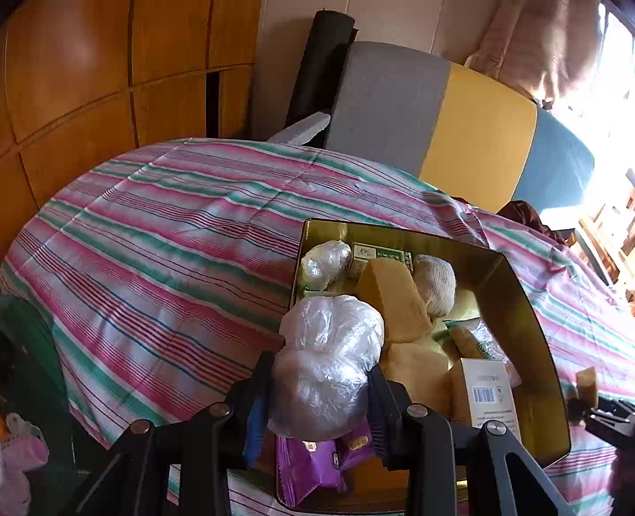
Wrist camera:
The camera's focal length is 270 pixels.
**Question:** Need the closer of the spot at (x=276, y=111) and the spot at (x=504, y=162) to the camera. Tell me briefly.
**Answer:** The closer one is the spot at (x=504, y=162).

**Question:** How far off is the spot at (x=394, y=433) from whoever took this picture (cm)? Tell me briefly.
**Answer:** It's roughly 6.5 cm from the lens.

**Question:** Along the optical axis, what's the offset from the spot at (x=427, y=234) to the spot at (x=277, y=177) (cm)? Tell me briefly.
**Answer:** 15.6 cm more distance.

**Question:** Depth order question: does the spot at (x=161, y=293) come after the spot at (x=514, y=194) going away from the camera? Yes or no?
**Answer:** no

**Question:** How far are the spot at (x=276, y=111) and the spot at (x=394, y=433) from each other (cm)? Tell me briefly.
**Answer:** I get 144.3 cm.

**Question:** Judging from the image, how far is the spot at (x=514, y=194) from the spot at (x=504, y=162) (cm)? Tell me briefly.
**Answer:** The distance is about 13.5 cm.

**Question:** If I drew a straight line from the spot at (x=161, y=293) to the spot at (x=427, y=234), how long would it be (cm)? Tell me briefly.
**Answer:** Approximately 31.4 cm.

